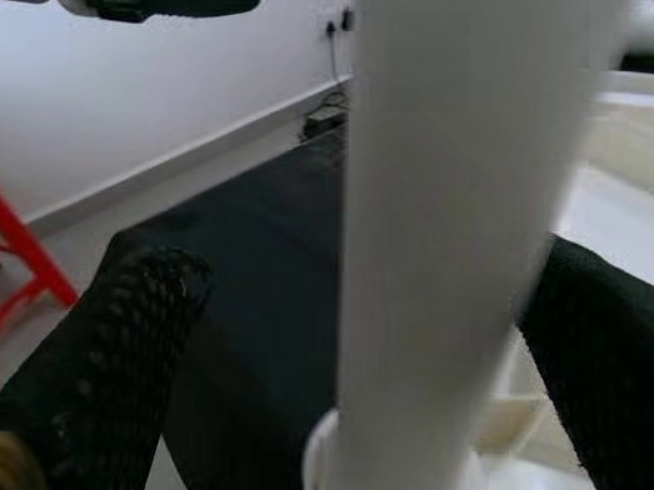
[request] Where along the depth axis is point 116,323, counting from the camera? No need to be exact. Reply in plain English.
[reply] The picture puts point 116,323 at a depth of 68 mm.
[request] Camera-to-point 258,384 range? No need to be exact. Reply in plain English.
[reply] Point 258,384 appears at a camera distance of 233 mm.
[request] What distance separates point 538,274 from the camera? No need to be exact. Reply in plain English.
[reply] The estimated depth of point 538,274 from the camera is 82 mm.
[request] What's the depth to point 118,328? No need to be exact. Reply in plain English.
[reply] The picture puts point 118,328 at a depth of 67 mm.
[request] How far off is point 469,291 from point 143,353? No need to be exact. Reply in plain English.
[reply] The real-world distance between point 143,353 and point 469,291 is approximately 50 mm.
